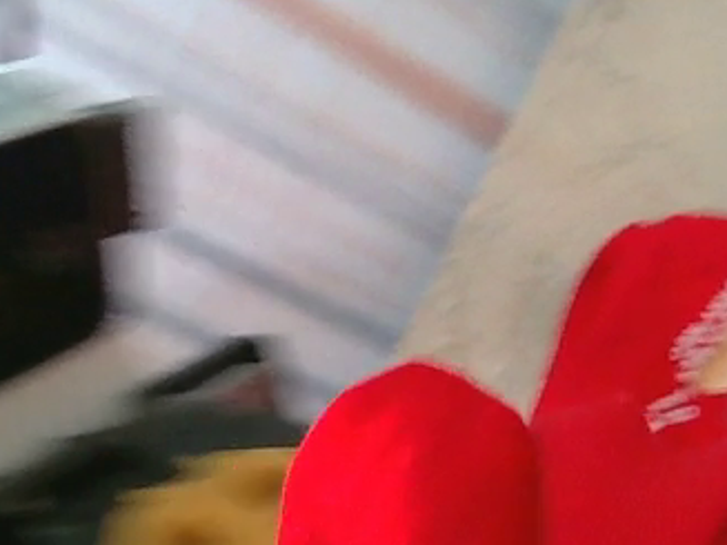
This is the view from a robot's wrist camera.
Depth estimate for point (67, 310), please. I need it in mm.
about 149 millimeters
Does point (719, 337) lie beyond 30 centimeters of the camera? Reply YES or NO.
YES
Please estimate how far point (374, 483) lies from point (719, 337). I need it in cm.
about 39 centimeters
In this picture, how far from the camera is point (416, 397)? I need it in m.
about 0.09 meters
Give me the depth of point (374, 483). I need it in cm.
about 8 centimeters
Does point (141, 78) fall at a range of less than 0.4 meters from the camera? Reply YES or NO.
NO
